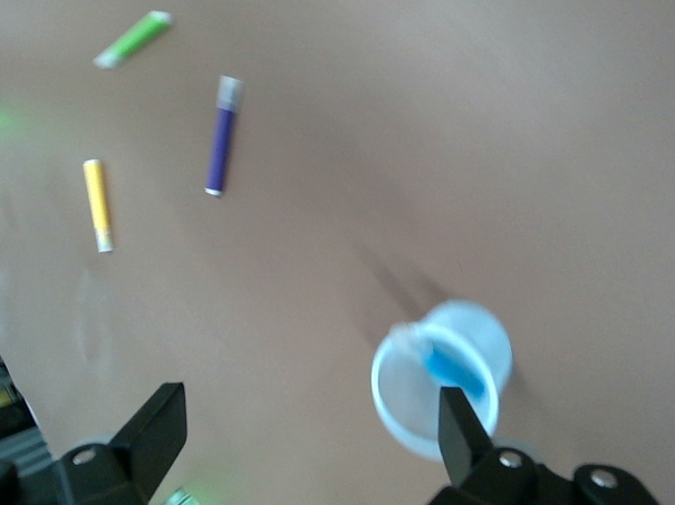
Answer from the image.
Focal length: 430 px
Viewed through the wrist-mounted camera, the marker at x=229, y=86 is displaced vertically from the gripper's boresight by 8 inches up.
Measured along the approach axis, the fingertips are short of the marker at x=229, y=86 by 13 inches.
For the fingers to line up with the marker at x=229, y=86, the hand should shift 4 inches left.
